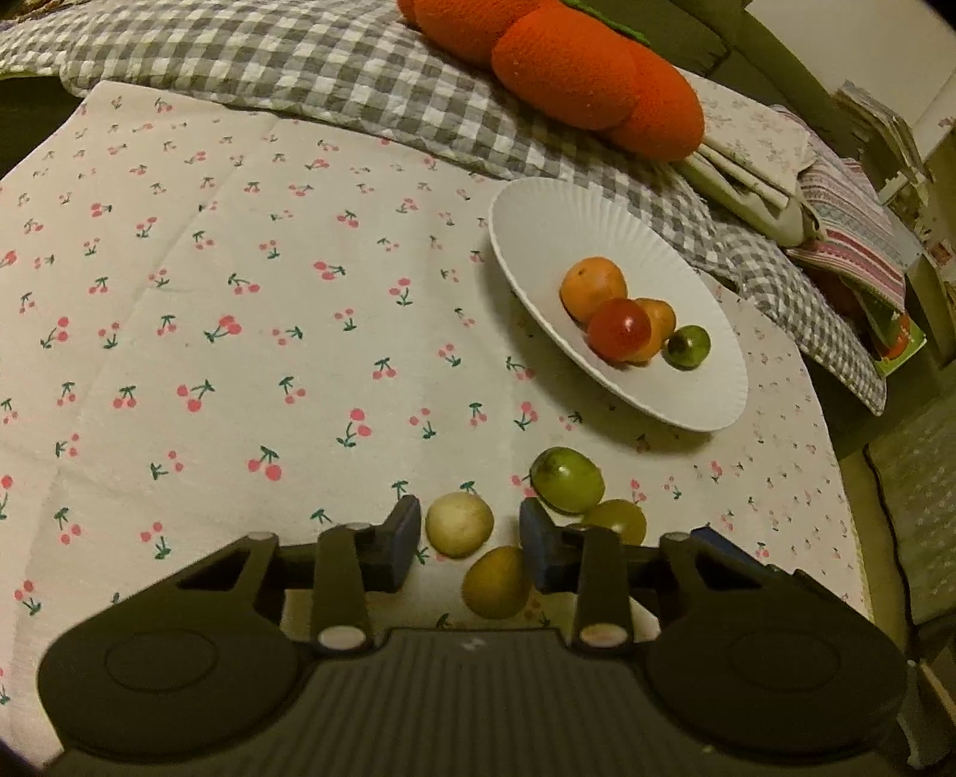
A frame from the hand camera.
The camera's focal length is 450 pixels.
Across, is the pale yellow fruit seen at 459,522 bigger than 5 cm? no
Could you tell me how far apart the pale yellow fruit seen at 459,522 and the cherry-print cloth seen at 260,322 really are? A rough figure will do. about 13 cm
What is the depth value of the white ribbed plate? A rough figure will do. about 29 cm
